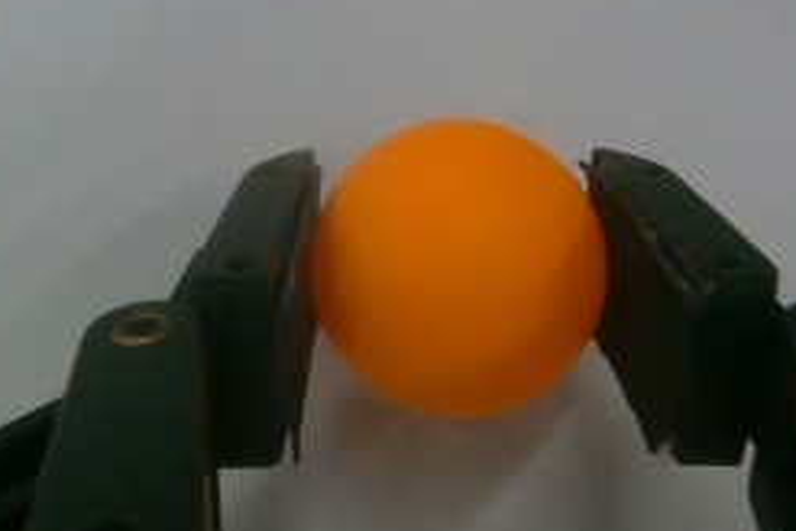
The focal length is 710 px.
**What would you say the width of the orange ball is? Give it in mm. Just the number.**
34

